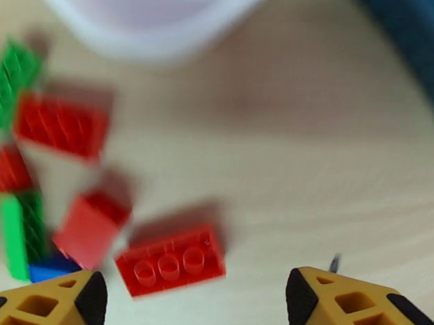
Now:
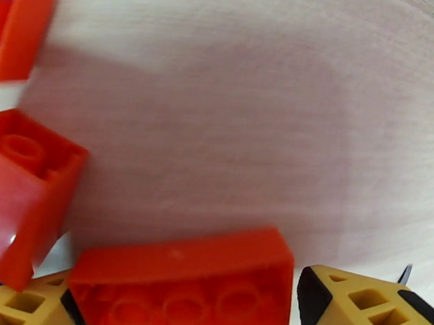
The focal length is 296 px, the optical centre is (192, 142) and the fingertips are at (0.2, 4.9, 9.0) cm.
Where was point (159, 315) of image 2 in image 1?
[160, 268]
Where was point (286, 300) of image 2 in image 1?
[219, 257]
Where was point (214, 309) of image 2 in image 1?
[182, 263]
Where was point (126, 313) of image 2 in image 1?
[141, 270]
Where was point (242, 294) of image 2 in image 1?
[194, 253]
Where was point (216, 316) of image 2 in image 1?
[184, 268]
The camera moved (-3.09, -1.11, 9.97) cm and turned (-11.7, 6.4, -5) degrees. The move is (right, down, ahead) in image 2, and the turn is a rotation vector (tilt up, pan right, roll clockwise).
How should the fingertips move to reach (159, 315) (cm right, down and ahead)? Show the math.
Match in image 1: (160, 268)
Lens distortion: small
With the camera's turn undone = (160, 268) rotated by (11.7, -6.4, 5) degrees = (121, 199)
Shift in y = 199 - 315 = -116 px
Pixels from centre = 199 - 142 = 57 px
Depth = (focal length * move down - pixels from centre * move ahead) / shift = (296 * (-1.11) - 57 * 9.97) / (-116) = (-328.56 - 568.29) / (-116) = -896.85 / (-116) = 7.7 cm
Right of the camera ~ -1.0 cm
Down from the camera ~ 5.3 cm
From the fingertips = (right, down, depth) - fingertips = (-1.0, 5.3, 7.7) - (0.2, 4.9, 9.0) = (-1.2, 0.4, -1.3) cm
Between the fingers? yes
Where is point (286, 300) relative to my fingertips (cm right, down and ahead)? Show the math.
Match in image 1: (219, 257)
Lens distortion: too large to triangulate
Depth ~ 7.3 cm
Right of the camera ~ 2.8 cm
Down from the camera ~ 4.6 cm
From the fingertips = (right, down, depth) - fingertips = (2.8, 4.6, 7.3) - (0.2, 4.9, 9.0) = (2.6, -0.3, -1.7) cm
Between the fingers? maybe
